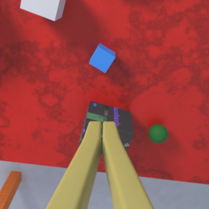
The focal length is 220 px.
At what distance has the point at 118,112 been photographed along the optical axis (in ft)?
1.537

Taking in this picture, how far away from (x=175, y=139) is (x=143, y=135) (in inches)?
3.00

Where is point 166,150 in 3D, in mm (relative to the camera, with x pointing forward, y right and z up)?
(535, 150, -112)

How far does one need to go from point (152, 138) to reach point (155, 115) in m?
0.053

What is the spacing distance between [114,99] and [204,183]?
347mm

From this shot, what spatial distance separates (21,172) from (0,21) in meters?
1.539

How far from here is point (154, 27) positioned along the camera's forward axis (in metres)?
0.406

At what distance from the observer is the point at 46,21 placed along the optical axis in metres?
0.407

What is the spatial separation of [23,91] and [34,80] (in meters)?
0.037

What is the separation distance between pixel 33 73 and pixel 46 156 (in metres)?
0.222

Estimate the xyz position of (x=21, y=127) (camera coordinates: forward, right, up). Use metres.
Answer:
(0.516, -0.194, -0.053)

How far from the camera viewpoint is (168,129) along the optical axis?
0.507m

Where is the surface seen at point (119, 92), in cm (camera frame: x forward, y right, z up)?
(46.8, 3.1, 2.5)

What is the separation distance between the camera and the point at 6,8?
0.399 meters

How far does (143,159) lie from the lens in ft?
1.804

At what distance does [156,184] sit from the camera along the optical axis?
1733 millimetres

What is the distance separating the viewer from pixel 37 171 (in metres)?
1.700

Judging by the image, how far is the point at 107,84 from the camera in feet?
1.511
